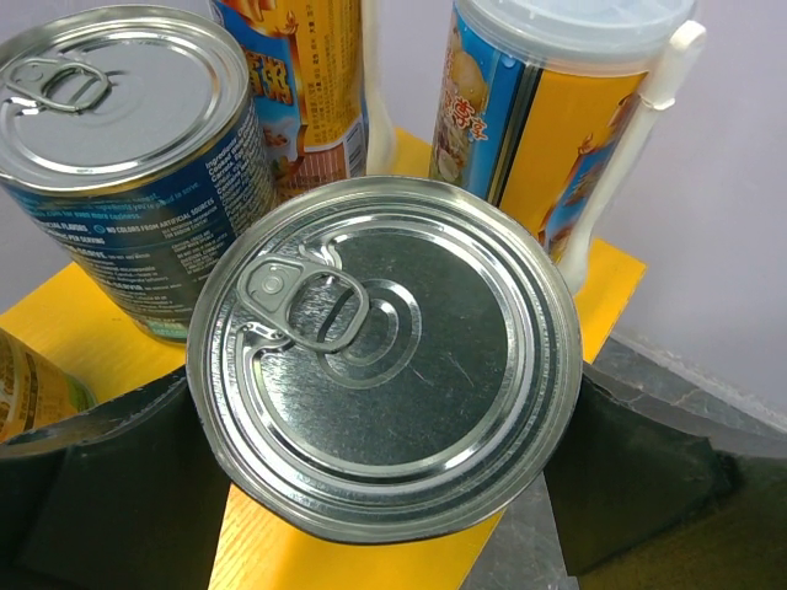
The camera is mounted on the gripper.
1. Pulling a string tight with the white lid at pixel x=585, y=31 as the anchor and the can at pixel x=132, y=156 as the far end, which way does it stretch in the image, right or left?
left
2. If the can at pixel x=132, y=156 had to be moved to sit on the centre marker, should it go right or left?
right
